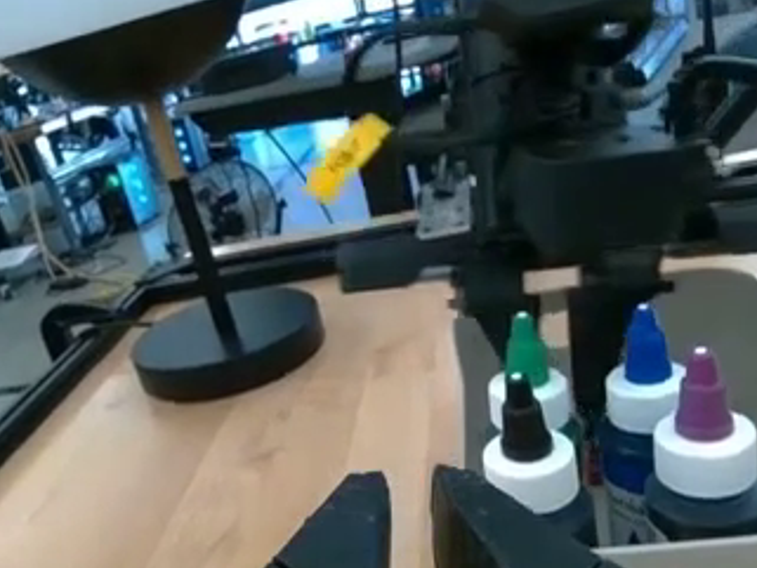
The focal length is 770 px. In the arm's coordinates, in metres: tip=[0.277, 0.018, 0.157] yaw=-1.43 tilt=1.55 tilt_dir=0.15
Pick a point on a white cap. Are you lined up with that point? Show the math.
White cap: at (706, 467)
Where the gripper would land if it went straight down: below the image
Error right in the image: about 0.082 m
Error up in the image: about 0.095 m
Image right, in the arm's axes = (cos(yaw), sin(yaw)) = (cos(-1.43), sin(-1.43)) = (0.140, -0.990)
Image up, in the arm's axes = (-sin(yaw), cos(yaw)) = (0.990, 0.140)
Move = error right * image right + error up * image up = 0.082 * (0.140, -0.990) + 0.095 * (0.990, 0.140) = (0.106, -0.068) m
Target = tip + move = (0.277, 0.018) + (0.106, -0.068) = (0.383, -0.050) m
Distance to move = sqrt(0.106^2 + (-0.068)^2) = 0.126 m
Lined up (within 0.02 m)? 0.126 >= 0.02, so no
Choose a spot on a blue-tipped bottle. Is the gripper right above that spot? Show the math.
Blue-tipped bottle: at (642, 385)
Where the gripper would land if it went straight down: below the image
Error right in the image: about 0.081 m
Error up in the image: about 0.140 m
Image right, in the arm's axes = (cos(yaw), sin(yaw)) = (cos(-1.43), sin(-1.43)) = (0.140, -0.990)
Image up, in the arm's axes = (-sin(yaw), cos(yaw)) = (0.990, 0.140)
Move = error right * image right + error up * image up = 0.081 * (0.140, -0.990) + 0.140 * (0.990, 0.140) = (0.150, -0.061) m
Target = tip + move = (0.277, 0.018) + (0.150, -0.061) = (0.427, -0.043) m
Distance to move = sqrt(0.150^2 + (-0.061)^2) = 0.162 m
Lined up (within 0.02 m)? 0.162 >= 0.02, so no
